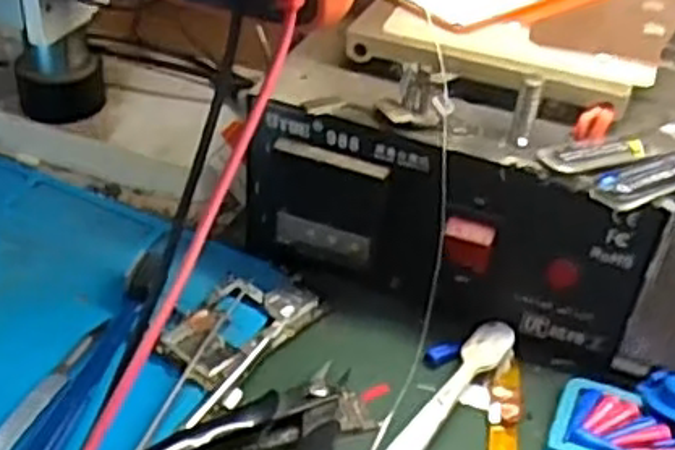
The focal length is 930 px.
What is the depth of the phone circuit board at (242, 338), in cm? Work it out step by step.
Edge pixels: (189, 379), (303, 288)
True size ≈ 6.0 cm
Size in the image = sqrt((303 - 189)^2 + (379 - 288)^2) = 146 px
Distance from the camera = focal length * true size / size in the image = 930 * 6.0 / 146 = 38.2 cm
